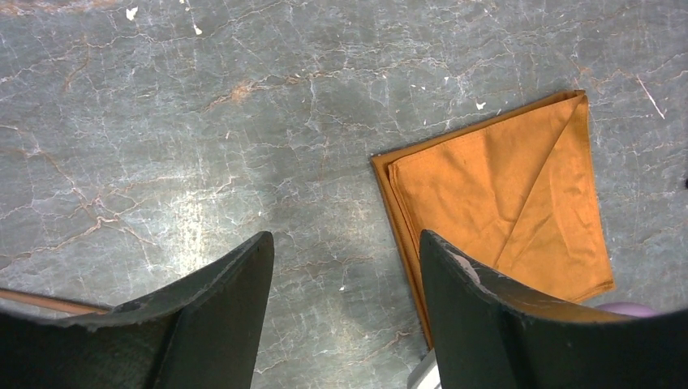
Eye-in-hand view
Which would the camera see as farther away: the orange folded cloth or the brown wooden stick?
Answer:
The orange folded cloth
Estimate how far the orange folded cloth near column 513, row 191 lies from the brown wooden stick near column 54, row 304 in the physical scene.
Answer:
42.6cm
